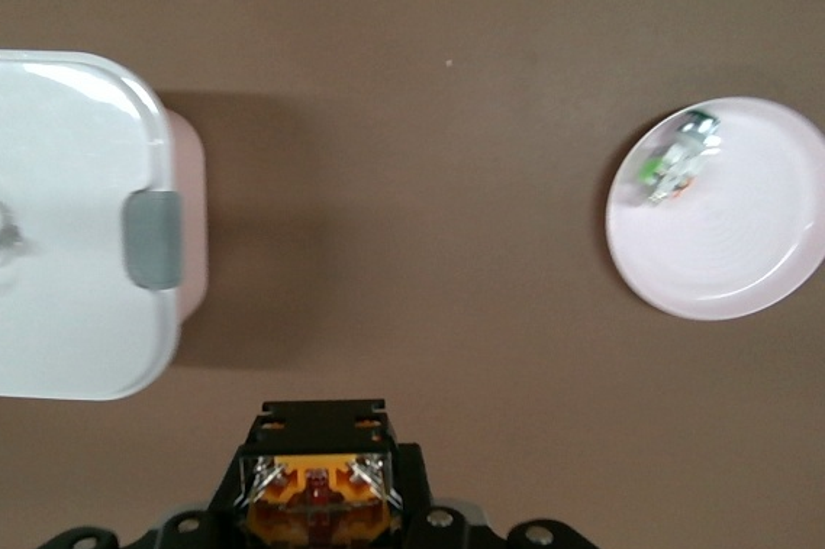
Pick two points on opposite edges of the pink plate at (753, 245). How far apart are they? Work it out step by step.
Real size ~ 18.7 cm
Edges: (714, 99), (714, 320)
Size in pixels = 320 - 99 = 221 px
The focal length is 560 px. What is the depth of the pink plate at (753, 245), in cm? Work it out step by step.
Depth = focal length * real size / size in pixels = 560 * 18.7 / 221 = 47.4 cm
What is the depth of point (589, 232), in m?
0.492
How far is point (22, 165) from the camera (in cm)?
36.8
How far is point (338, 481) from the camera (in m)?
0.122
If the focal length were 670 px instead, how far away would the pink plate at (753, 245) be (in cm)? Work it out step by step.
Depth = focal length * real size / size in pixels = 670 * 18.7 / 221 = 56.7 cm
